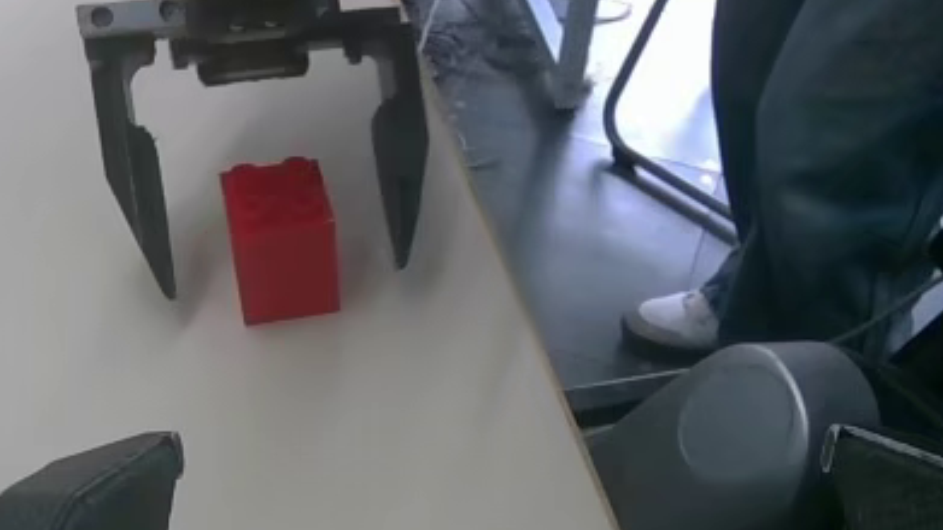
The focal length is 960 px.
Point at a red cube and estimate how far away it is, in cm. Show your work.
Position in the image: (280, 208)
Opposite edges: (271, 165), (296, 317)
Size in the image = √((296 - 271)² + (317 - 165)²) = 154 px
Real size ≈ 4.5 cm
Distance from the camera = focal length × real size / size in the image = 960 × 4.5 / 154 = 28.1 cm
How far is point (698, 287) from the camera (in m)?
1.217
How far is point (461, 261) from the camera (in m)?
0.307
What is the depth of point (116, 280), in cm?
29.8
